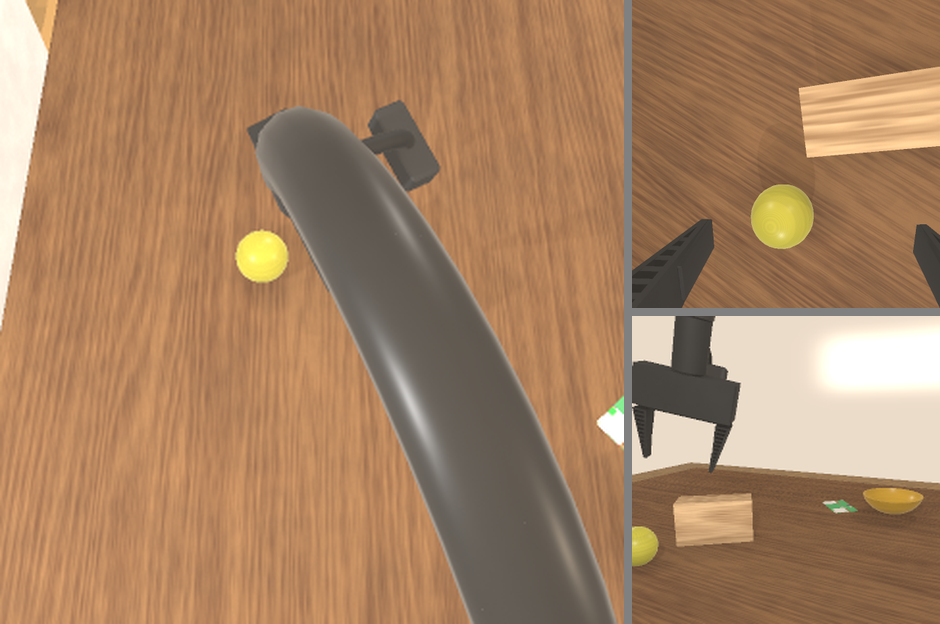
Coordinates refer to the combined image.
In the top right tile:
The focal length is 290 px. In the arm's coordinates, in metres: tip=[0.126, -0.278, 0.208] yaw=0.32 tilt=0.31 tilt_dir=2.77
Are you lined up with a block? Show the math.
Block: pixel (905, 110)
Going straight down, the gripper lands at: (851, 174)
Offset right in the picture ~ 0.042 m
Offset up in the picture ~ 0.060 m
Picture right, in the arm's axes = (cos(yaw), sin(yaw)) = (cos(0.32), sin(0.32)) = (0.949, 0.315)
Picture up, in the arm's axes = (-sin(yaw), cos(yaw)) = (-0.315, 0.949)
Move = offset right * picture right + offset up * picture up = 0.042 * (0.949, 0.315) + 0.060 * (-0.315, 0.949) = (0.021, 0.070) m
Goal = tip + move = (0.126, -0.278) + (0.021, 0.070) = (0.147, -0.208) m
Distance to move = sqrt(0.021**2 + 0.070**2) = 0.073 m
Lined up (within 0.02 m)? 0.073 >= 0.02, so no
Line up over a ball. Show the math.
Ball: pixel (782, 216)
Going straight down, the gripper lands at: (851, 174)
Offset right in the picture ~ -0.048 m
Offset up in the picture ~ -0.028 m
Picture right, in the arm's axes = (cos(yaw), sin(yaw)) = (cos(0.32), sin(0.32)) = (0.949, 0.315)
Picture up, in the arm's axes = (-sin(yaw), cos(yaw)) = (-0.315, 0.949)
Move = offset right * picture right + offset up * picture up = -0.048 * (0.949, 0.315) + (-0.028) * (-0.315, 0.949) = (-0.037, -0.042) m
Goal = tip + move = (0.126, -0.278) + (-0.037, -0.042) = (0.089, -0.320) m
Distance to move = sqrt((-0.037)**2 + (-0.042)**2) = 0.056 m
Lined up already (within 0.02 m)? 0.056 >= 0.02, so no
